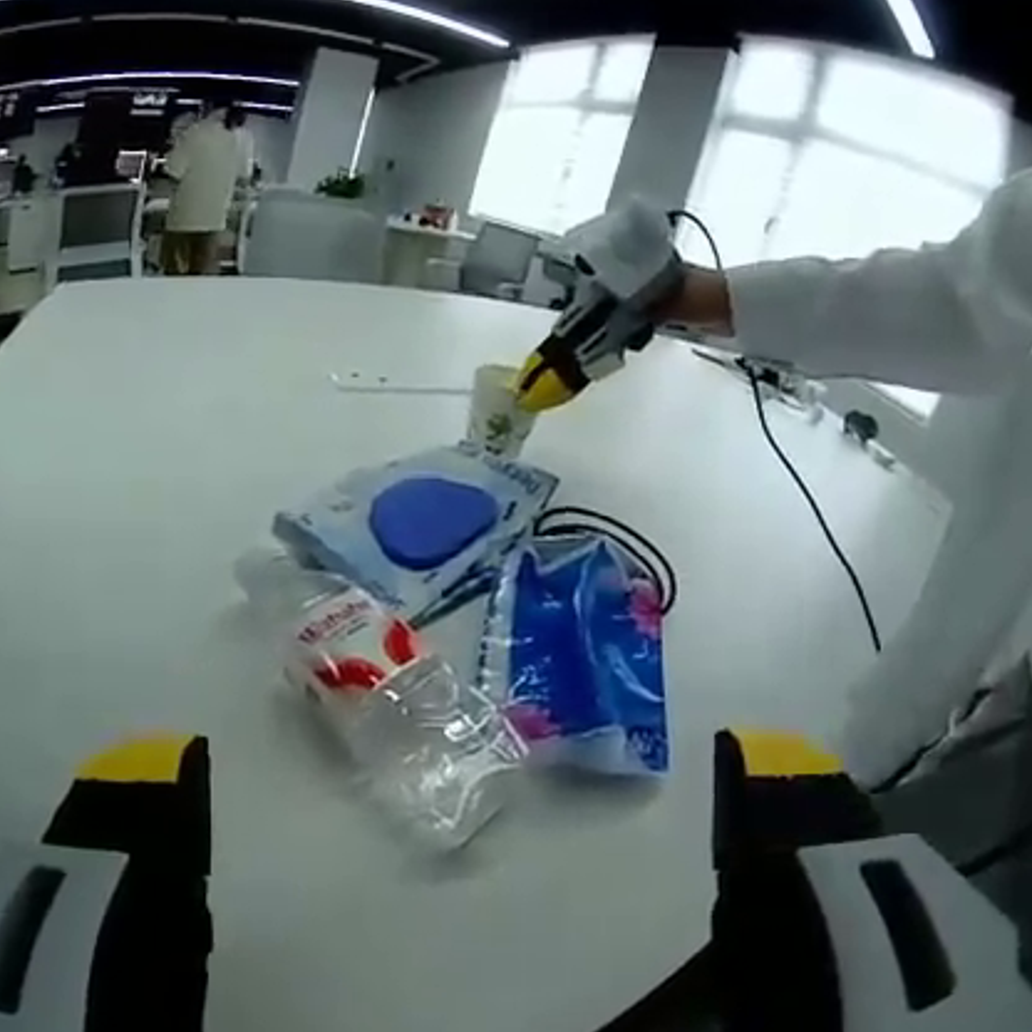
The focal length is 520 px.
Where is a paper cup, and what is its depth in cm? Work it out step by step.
Location: (499, 427)
Edge pixels: (473, 407), (534, 414)
Apparent size = √((534 − 473)² + (414 − 407)²) = 61 px
Actual size ≈ 5.5 cm
Depth = focal length × actual size ÷ apparent size = 520 × 5.5 ÷ 61 = 46.9 cm
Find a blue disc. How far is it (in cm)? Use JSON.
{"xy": [427, 517], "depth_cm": 36.5}
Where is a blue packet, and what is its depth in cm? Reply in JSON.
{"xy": [571, 651], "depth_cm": 25.7}
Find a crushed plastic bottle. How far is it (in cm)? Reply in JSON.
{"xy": [437, 757], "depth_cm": 19.4}
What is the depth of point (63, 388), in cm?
41.8
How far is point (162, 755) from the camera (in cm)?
8.4
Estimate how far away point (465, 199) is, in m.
4.31
